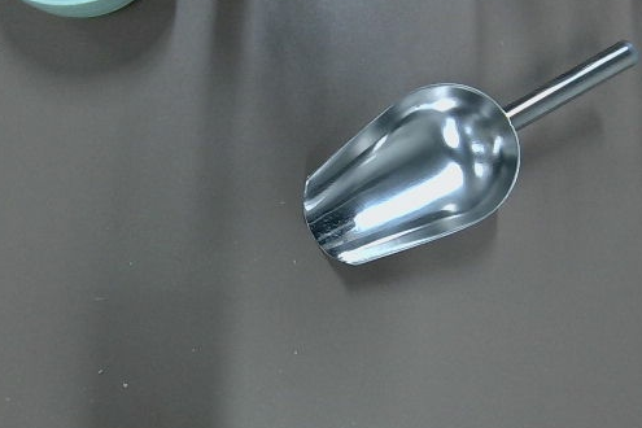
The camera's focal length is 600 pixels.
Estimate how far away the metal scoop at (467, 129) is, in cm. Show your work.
True size ~ 8.8 cm
Edges: (448, 84), (501, 204)
Size in the image = sqrt((501 - 448)**2 + (204 - 84)**2) = 131 px
Depth = focal length * true size / size in the image = 600 * 8.8 / 131 = 40.3 cm
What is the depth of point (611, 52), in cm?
39.2
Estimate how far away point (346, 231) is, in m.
0.41
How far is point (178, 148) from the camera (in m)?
0.43
